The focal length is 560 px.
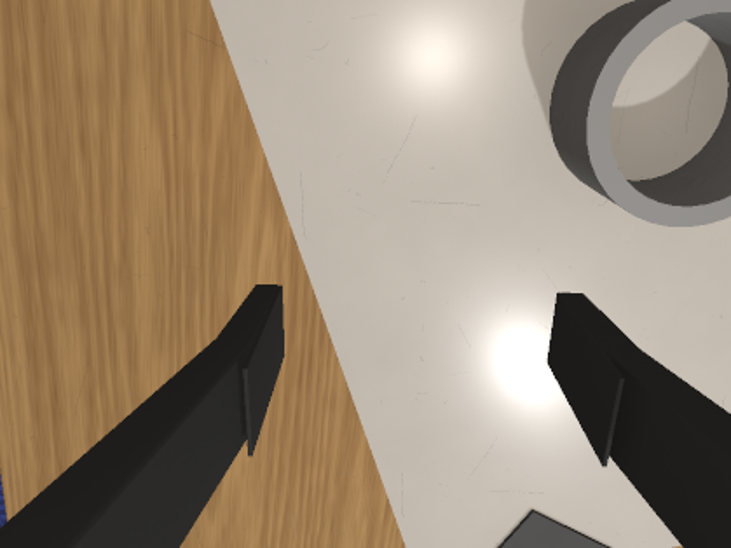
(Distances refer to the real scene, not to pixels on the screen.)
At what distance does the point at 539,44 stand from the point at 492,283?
12.1 cm

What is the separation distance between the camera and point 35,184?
0.917 feet

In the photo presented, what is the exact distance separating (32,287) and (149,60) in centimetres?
13.9

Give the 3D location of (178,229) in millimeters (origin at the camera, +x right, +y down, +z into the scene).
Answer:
(-96, -23, 289)

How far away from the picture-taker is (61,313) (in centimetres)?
30.8

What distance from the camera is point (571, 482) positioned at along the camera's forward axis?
354 mm

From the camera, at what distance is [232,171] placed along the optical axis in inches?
10.92

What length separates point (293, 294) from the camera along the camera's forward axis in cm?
30.3

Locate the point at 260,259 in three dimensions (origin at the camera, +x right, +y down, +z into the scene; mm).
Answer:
(-55, -8, 296)

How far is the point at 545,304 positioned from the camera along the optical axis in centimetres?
30.6

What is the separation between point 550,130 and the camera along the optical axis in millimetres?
269

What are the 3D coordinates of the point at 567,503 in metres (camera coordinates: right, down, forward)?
(0.129, 0.146, 0.361)

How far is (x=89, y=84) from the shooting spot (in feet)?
0.857

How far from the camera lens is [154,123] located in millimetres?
268
